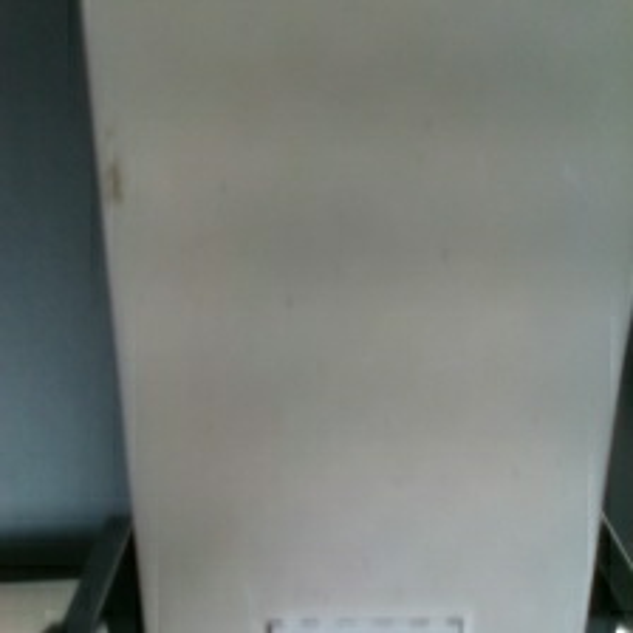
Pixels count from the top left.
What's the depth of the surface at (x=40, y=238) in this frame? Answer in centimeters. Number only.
22
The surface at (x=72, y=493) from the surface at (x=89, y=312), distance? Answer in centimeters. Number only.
6
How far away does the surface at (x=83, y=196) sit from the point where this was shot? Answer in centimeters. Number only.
21
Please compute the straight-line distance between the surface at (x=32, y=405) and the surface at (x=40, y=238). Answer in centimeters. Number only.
5
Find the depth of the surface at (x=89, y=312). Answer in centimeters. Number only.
23
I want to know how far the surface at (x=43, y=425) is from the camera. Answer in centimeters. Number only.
24
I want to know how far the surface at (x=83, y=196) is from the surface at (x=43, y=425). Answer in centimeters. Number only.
8
